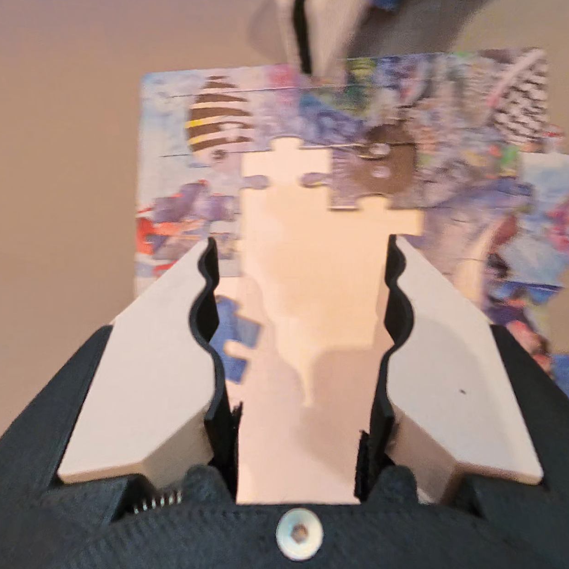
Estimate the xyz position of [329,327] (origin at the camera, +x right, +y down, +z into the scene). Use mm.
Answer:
(24, 22, 194)

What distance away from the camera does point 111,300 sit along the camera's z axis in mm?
214

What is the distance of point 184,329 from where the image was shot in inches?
3.56

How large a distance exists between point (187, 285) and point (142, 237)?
0.121 meters

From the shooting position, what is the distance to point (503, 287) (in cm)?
18.1

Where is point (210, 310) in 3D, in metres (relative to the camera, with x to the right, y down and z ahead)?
(-0.021, 0.007, 0.106)

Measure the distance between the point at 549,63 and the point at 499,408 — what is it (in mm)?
201

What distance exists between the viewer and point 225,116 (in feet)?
0.677

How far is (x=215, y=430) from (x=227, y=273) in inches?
5.34

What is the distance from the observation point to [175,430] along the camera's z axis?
0.222ft

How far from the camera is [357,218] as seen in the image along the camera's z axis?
193mm

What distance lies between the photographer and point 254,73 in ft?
0.672

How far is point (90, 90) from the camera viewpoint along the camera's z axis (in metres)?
0.219

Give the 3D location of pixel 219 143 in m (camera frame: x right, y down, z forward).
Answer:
(-0.036, -0.079, 0.206)

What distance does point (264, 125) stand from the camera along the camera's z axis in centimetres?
20.3

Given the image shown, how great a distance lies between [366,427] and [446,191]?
129mm
